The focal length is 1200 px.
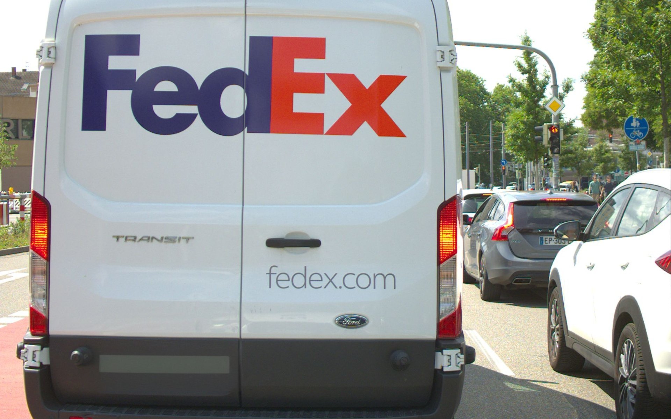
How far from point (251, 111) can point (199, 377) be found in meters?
1.16

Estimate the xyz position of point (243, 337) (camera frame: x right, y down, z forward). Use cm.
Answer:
(-39, 56, 512)

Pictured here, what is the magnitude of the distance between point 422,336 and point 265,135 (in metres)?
1.10

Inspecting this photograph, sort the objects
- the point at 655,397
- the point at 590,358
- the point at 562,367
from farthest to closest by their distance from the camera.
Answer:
the point at 562,367 → the point at 590,358 → the point at 655,397

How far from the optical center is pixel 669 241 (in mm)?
7053

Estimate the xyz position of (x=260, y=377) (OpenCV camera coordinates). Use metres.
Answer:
(-0.31, 0.73, 5.10)

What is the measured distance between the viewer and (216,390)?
5.12 metres

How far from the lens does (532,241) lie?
49.4 ft

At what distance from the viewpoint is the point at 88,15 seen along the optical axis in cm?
527

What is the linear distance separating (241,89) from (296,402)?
1.36 m

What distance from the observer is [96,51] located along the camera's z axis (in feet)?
17.3

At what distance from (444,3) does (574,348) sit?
4.92 metres

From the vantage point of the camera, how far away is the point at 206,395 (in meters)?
5.08

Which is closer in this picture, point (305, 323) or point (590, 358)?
point (305, 323)

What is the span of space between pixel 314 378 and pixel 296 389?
92mm

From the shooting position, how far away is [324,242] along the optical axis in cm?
513

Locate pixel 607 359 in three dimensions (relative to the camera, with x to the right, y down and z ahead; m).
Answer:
(1.88, 1.05, 8.21)

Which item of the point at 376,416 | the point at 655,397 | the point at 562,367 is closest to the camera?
the point at 376,416

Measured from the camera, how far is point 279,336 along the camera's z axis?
5.13m

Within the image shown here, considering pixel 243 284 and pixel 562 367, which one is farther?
pixel 562 367

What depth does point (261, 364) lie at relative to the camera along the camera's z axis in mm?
5106

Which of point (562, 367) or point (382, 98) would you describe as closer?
point (382, 98)

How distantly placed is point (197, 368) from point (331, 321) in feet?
1.99
